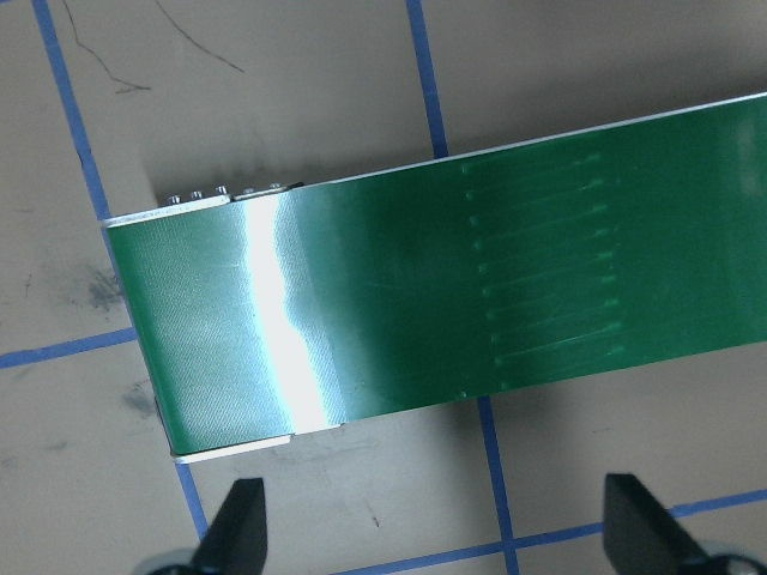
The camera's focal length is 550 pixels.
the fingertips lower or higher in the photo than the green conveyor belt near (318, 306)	lower
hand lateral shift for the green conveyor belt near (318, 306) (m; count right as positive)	-0.055
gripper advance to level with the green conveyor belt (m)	0.186
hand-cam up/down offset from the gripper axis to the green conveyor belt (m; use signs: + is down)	-0.028
